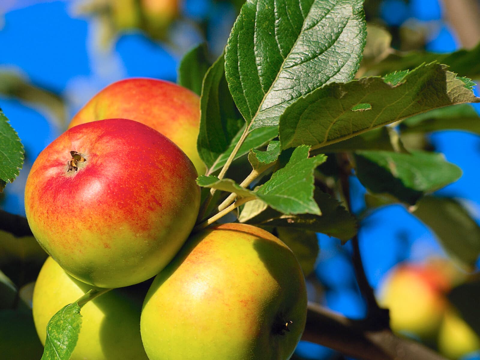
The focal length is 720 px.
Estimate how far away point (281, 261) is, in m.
0.30
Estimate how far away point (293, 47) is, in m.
0.31
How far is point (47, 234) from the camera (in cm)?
28.6
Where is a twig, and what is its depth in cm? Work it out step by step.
Pixel: (360, 274)
Opposite edges: (340, 156), (379, 329)
Span in pixels = √((379 − 340)² + (329 − 156)²) = 177 px
Real span ≈ 10.0 cm
Depth = focal length × real span ÷ span in pixels = 720 × 10.0 ÷ 177 = 40.7 cm
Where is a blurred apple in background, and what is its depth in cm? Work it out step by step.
Pixel: (150, 110)
Opposite edges: (95, 95), (199, 124)
Span in pixels = √((199 − 95)² + (124 − 95)²) = 108 px
Real span ≈ 5.2 cm
Depth = focal length × real span ÷ span in pixels = 720 × 5.2 ÷ 108 = 34.7 cm
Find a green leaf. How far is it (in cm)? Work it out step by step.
Pixel: (217, 116)
Opposite edges: (214, 164), (220, 55)
Span in pixels = √((220 − 214)² + (164 − 55)²) = 109 px
Real span ≈ 5.2 cm
Depth = focal length × real span ÷ span in pixels = 720 × 5.2 ÷ 109 = 34.3 cm
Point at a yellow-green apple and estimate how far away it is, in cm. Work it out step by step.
Pixel: (111, 201)
Opposite edges: (25, 204), (199, 198)
Span in pixels = √((199 − 25)² + (204 − 198)²) = 174 px
Real span ≈ 7.0 cm
Depth = focal length × real span ÷ span in pixels = 720 × 7.0 ÷ 174 = 29.0 cm
